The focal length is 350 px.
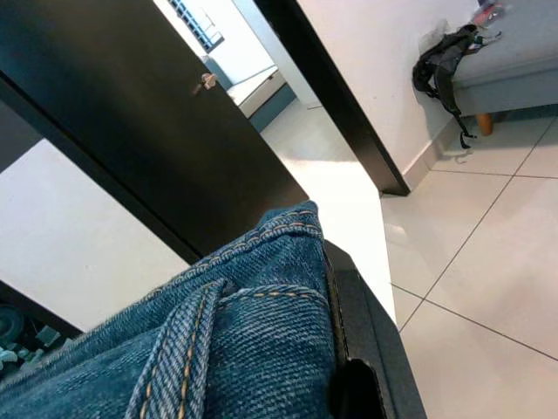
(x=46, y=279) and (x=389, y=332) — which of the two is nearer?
(x=389, y=332)

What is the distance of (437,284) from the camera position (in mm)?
1065

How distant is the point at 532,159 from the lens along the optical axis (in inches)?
46.51

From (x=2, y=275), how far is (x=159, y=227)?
382 mm

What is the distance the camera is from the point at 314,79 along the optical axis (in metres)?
1.283

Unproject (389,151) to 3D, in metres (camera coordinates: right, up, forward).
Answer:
(0.422, 0.212, 1.361)

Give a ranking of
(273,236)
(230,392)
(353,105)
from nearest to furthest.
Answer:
(230,392) < (273,236) < (353,105)

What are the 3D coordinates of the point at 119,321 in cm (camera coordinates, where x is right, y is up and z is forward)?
(-4.8, -3.4, 10.5)

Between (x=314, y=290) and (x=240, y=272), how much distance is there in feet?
0.072

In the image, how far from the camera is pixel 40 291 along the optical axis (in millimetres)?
885

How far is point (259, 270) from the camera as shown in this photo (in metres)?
0.087

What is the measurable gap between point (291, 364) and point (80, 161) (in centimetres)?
103.6

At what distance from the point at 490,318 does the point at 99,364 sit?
1.031 metres

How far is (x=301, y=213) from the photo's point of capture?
10.0cm

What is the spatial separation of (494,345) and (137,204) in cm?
100.8

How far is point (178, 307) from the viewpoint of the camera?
0.076m

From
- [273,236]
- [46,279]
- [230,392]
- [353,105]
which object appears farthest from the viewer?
[353,105]

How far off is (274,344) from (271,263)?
2.4cm

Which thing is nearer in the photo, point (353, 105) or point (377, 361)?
point (377, 361)

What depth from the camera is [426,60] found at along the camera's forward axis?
51.41 inches

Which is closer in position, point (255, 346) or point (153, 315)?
point (255, 346)

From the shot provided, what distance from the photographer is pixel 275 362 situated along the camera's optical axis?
65 millimetres

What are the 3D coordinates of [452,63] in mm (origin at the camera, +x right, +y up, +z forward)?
(593, 493, 1213)
